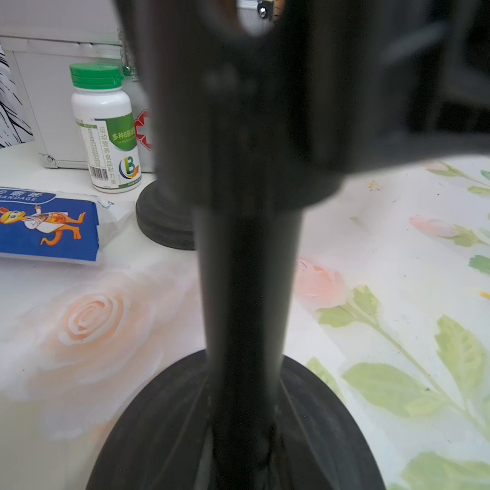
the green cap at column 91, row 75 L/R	left
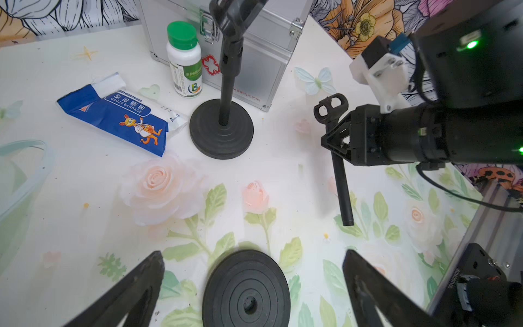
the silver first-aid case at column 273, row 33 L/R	right
